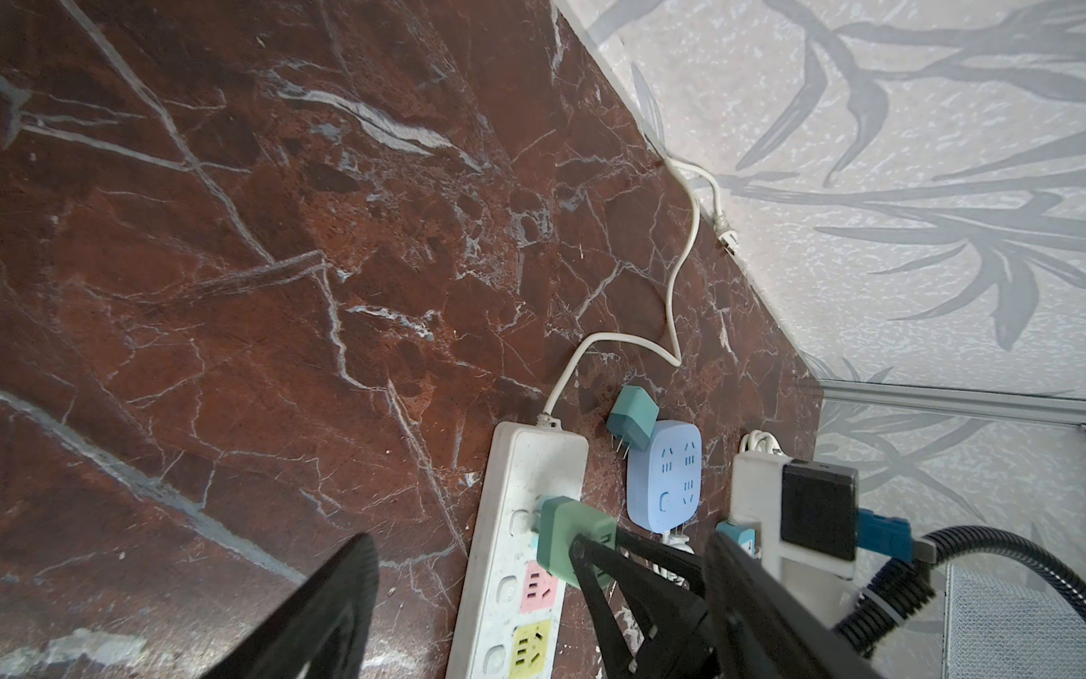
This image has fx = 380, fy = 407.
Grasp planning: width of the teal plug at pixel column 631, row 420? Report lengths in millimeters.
Roughly 46 mm
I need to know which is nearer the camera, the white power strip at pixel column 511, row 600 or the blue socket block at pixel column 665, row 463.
The white power strip
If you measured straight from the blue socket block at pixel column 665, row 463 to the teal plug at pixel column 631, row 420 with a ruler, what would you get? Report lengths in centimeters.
Roughly 6.7 cm
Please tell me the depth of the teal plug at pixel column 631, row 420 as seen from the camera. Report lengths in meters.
Roughly 0.356 m
